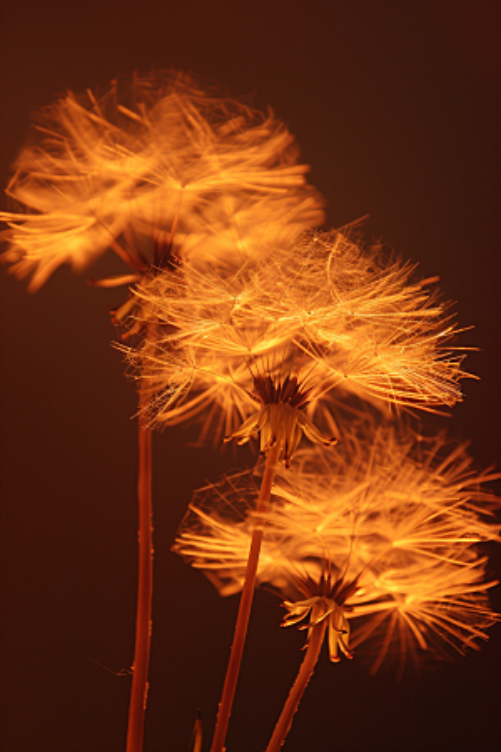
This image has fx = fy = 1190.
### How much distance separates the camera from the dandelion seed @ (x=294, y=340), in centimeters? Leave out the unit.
15.3

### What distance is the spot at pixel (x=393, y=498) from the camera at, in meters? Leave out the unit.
0.171

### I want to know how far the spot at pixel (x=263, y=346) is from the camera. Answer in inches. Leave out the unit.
6.1

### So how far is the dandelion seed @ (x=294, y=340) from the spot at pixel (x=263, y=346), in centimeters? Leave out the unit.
0.4

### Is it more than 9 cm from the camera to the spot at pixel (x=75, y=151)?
Yes.

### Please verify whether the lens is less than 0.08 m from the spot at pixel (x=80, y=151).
No.

